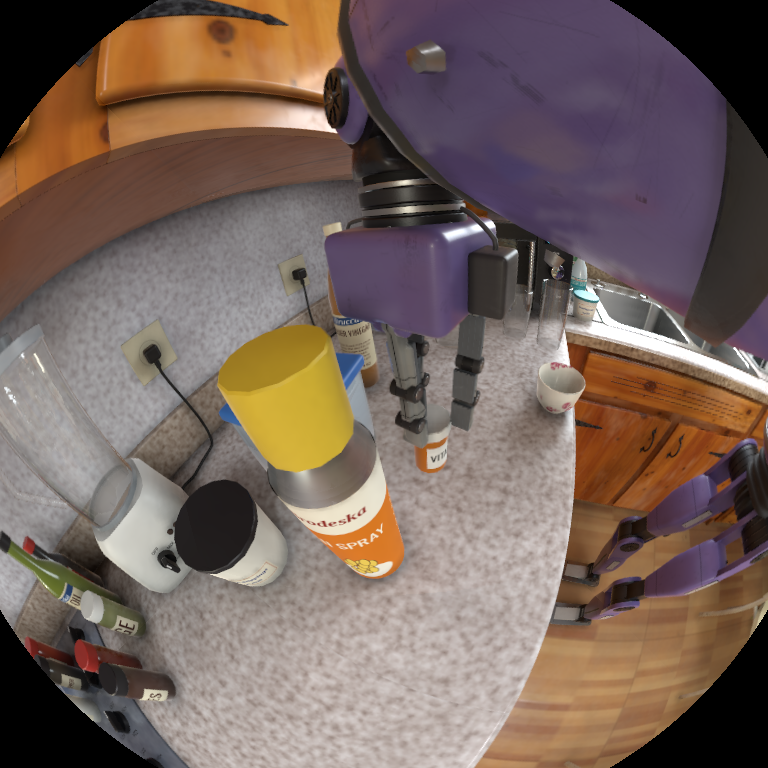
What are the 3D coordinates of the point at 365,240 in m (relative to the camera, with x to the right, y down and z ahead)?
(-0.009, -0.072, 0.121)

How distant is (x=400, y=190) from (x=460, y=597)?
345 millimetres

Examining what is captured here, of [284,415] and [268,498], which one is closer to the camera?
[284,415]

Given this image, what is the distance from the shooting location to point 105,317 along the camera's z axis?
0.801 ft

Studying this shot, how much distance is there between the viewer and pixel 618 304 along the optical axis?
793mm

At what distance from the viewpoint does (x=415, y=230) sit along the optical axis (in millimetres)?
106

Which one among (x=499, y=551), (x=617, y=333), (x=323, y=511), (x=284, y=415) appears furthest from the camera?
(x=617, y=333)

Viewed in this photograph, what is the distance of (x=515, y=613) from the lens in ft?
0.600

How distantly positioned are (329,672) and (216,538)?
7.29 inches

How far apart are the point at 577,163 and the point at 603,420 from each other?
97.5 centimetres

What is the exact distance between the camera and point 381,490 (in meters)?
0.153

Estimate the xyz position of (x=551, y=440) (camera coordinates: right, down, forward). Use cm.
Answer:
(25.6, 8.6, 34.9)

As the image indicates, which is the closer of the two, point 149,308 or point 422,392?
point 422,392

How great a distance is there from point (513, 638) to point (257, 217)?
2.581ft

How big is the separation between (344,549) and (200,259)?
50.8cm

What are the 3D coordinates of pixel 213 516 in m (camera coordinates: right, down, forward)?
(-0.179, 0.139, 0.218)

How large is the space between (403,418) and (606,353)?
28.61 inches

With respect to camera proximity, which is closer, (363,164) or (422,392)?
(363,164)

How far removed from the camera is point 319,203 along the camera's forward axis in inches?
23.16

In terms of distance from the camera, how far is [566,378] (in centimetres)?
39.4

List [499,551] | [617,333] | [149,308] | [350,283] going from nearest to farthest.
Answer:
[350,283] → [499,551] → [149,308] → [617,333]

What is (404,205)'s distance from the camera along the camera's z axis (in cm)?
11.4

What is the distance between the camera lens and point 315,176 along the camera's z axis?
466 mm
